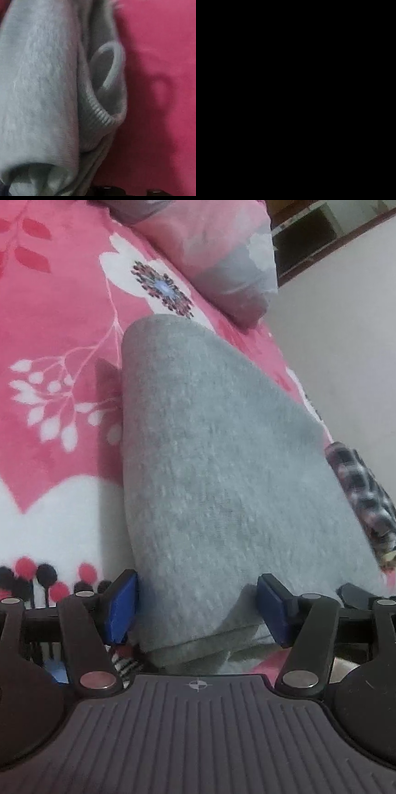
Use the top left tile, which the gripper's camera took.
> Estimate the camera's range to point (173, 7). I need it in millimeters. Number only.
151
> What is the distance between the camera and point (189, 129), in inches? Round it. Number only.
5
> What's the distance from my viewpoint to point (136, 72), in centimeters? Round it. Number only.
17
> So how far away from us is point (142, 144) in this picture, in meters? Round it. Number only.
0.14
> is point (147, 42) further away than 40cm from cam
no
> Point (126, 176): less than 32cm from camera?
yes
